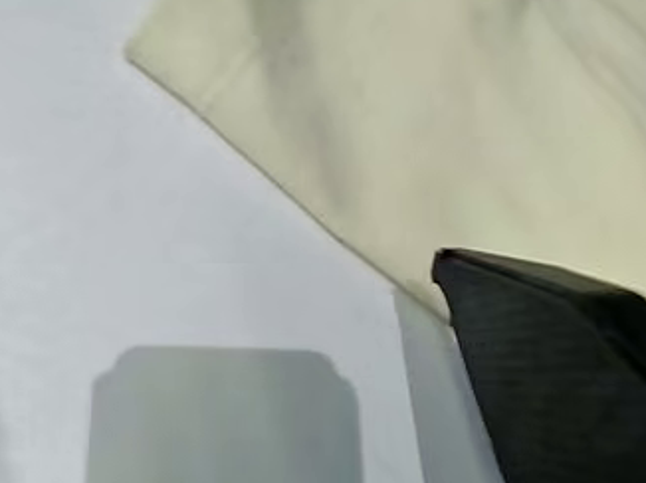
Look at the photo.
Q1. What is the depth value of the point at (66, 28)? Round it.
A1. 11cm.

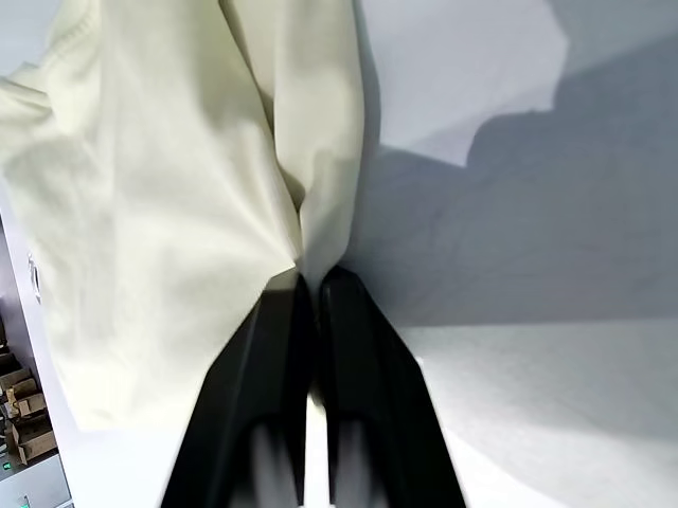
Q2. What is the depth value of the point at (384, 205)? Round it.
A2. 8cm.

